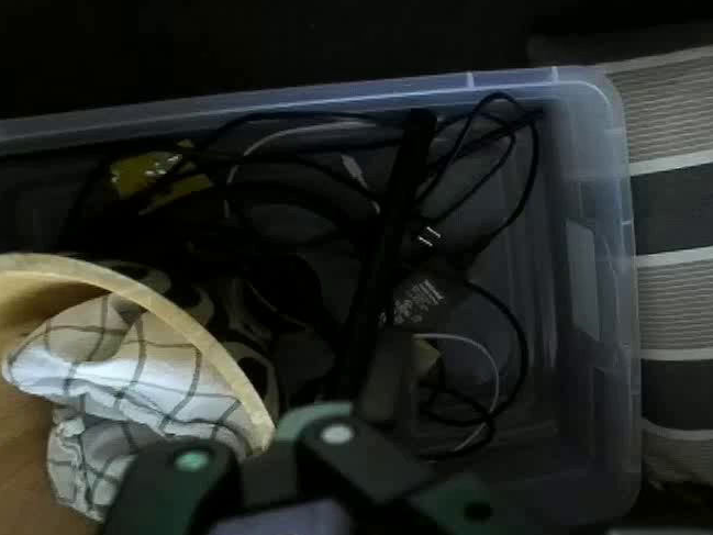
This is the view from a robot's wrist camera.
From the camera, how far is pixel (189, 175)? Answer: 71.8 cm
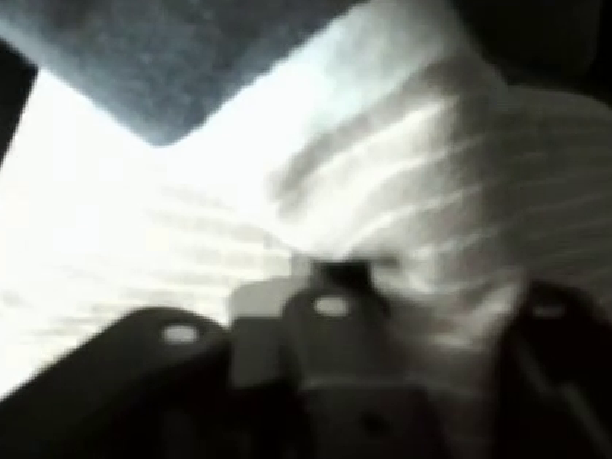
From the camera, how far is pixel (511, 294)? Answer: 13.7 cm
